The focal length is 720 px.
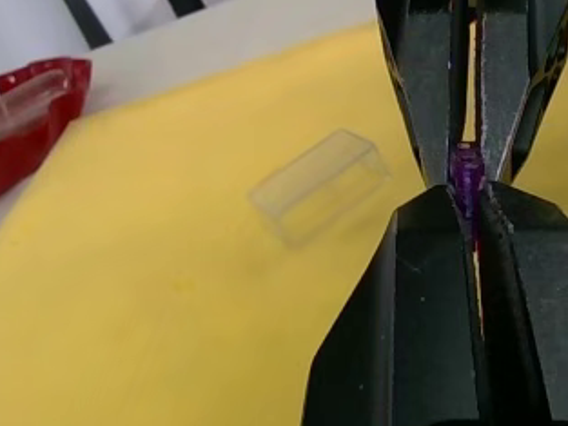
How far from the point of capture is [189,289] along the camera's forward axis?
1.201ft

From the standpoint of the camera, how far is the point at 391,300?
2.68 inches

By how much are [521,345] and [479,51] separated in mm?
68

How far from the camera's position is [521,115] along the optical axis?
109 mm

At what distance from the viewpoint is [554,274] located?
0.228 ft

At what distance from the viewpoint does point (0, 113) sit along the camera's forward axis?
0.673m

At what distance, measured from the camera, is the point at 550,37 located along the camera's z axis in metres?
0.117

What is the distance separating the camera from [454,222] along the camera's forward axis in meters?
0.077

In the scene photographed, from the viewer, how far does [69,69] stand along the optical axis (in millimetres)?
696

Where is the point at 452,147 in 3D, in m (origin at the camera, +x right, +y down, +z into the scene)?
(0.028, -0.011, 0.115)

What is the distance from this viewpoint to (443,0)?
13.0 centimetres

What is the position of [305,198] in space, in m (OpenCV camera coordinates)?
(0.012, -0.008, 0.369)

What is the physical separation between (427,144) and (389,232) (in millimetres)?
43

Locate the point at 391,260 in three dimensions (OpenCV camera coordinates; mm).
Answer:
(11, 5, 73)
